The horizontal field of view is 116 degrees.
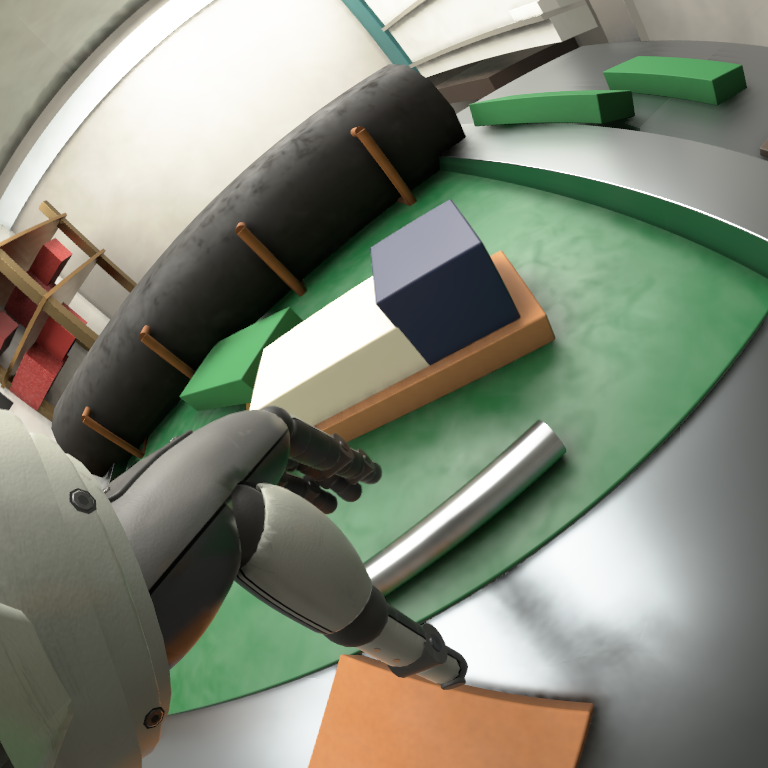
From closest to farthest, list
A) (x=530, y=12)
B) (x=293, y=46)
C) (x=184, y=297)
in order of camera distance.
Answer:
(x=184, y=297) < (x=530, y=12) < (x=293, y=46)

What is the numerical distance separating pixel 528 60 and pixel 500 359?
91.44 inches

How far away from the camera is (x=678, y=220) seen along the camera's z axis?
23.9 centimetres

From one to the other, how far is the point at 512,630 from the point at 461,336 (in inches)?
8.16

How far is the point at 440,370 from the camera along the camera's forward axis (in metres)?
0.293

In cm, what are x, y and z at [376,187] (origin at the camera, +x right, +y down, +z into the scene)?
(-1.3, -34.0, 59.6)

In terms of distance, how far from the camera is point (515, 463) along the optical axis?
0.213m

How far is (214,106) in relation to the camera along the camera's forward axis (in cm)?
203.9

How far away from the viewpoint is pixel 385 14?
1.674 m

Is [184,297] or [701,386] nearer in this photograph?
[701,386]

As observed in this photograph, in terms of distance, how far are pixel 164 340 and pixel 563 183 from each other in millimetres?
680

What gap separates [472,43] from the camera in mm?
1424

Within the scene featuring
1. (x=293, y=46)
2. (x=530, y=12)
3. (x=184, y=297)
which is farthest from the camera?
(x=293, y=46)

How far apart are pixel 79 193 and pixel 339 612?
3373mm

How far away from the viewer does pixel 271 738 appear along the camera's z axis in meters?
0.204

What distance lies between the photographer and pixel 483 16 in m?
1.174

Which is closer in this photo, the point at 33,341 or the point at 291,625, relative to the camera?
the point at 291,625

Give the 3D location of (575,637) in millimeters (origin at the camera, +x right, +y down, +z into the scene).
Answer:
(106, 141, 159)

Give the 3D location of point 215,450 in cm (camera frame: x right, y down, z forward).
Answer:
(-3.7, 1.4, 7.6)

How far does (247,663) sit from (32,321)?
194.9 cm

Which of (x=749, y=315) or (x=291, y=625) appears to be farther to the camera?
(x=291, y=625)

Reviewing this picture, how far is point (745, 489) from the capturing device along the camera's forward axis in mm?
140

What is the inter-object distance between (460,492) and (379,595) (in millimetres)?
147
